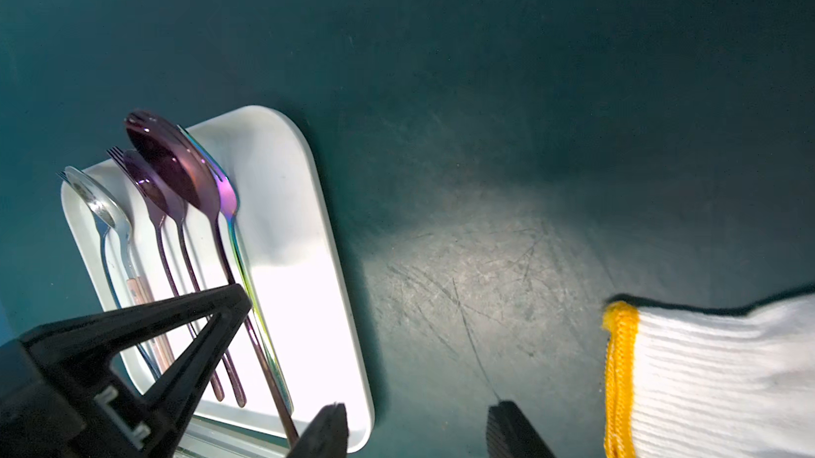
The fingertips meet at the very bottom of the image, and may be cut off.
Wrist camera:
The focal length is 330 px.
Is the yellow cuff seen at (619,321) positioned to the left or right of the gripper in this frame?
Right.

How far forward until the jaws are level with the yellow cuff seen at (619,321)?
5.3 cm.

